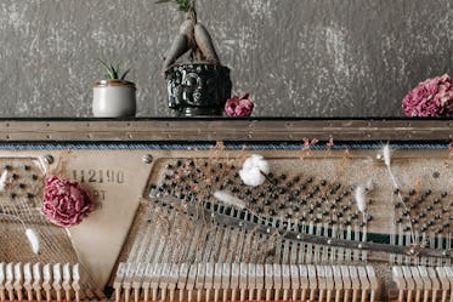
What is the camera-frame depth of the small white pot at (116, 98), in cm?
271.3
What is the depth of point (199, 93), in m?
2.691
